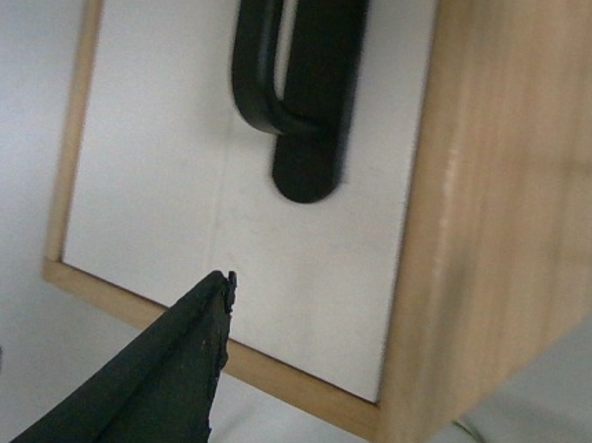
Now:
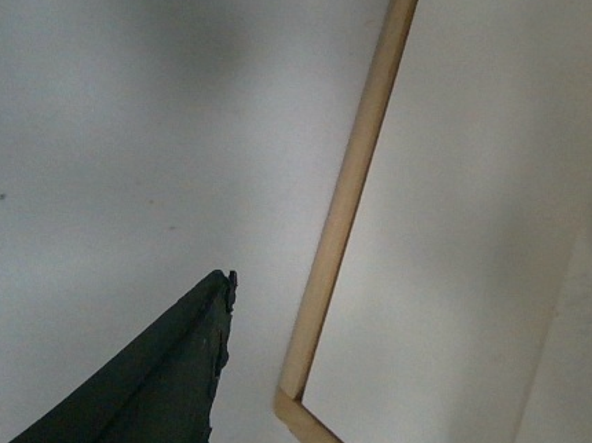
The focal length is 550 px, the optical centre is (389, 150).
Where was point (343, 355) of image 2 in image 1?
[89, 210]
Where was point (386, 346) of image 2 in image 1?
[116, 188]
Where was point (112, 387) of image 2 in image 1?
on the gripper
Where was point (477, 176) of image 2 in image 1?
[164, 39]
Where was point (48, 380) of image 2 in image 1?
out of view
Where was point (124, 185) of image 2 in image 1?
out of view
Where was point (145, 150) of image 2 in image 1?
out of view
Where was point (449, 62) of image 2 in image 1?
out of view
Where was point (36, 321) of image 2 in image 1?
out of view
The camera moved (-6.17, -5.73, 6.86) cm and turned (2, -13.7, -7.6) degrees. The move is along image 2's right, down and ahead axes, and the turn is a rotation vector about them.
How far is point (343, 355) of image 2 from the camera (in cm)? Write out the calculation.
In image 1: (89, 210)
Lens distortion: small
Without the rotation = (89, 210) rotated by (-2, 13.7, 7.6) degrees = (236, 195)
Disparity in y = 195 - 355 = -160 px
Pixels from centre = 195 - 150 = 45 px
Depth = (focal length · move down - pixels from centre · move ahead) / disparity = (550 · (-5.73) - 45 · 6.86) / (-160) = (-3151.5 - 308.7) / (-160) = -3460.2 / (-160) = 21.6 cm
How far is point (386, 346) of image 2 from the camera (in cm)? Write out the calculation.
In image 1: (116, 188)
Lens distortion: small
Without the rotation = (116, 188) rotated by (-2, 13.7, 7.6) degrees = (261, 178)
Disparity in y = 178 - 346 = -168 px
Pixels from centre = 178 - 150 = 28 px
Depth = (focal length · move down - pixels from centre · move ahead) / disparity = (550 · (-5.73) - 28 · 6.86) / (-168) = (-3151.5 - 192.08) / (-168) = -3343.58 / (-168) = 19.9 cm
